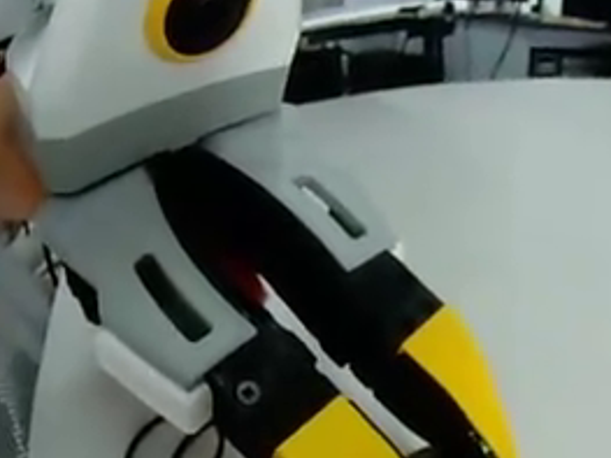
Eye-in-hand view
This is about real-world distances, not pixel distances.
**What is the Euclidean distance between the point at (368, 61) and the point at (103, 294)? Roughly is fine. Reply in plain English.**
Close to 3137 mm.

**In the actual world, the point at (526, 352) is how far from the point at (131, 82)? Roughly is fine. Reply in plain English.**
The distance is about 168 mm.

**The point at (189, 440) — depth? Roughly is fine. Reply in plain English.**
About 167 mm.

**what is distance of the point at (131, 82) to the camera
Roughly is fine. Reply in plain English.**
Roughly 86 mm from the viewpoint.

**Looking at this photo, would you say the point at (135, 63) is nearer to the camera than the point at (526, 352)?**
Yes

